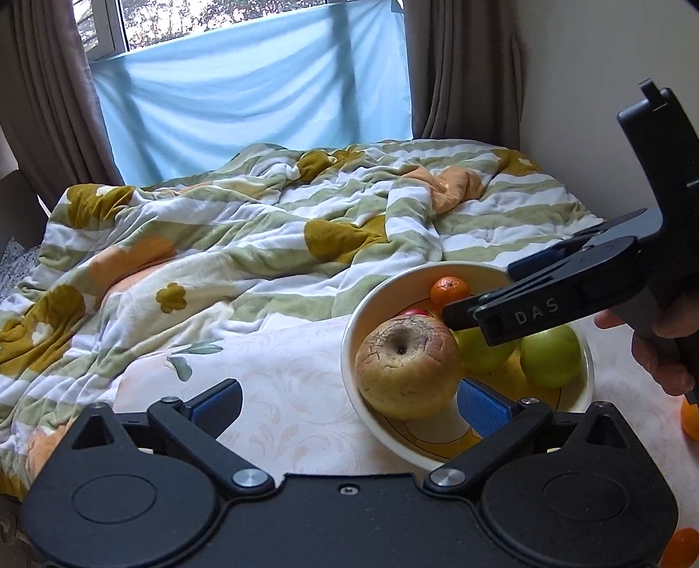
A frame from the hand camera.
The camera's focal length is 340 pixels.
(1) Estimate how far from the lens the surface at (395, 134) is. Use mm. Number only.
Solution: 1376
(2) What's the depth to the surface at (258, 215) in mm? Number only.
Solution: 757
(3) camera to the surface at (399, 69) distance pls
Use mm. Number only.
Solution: 1189
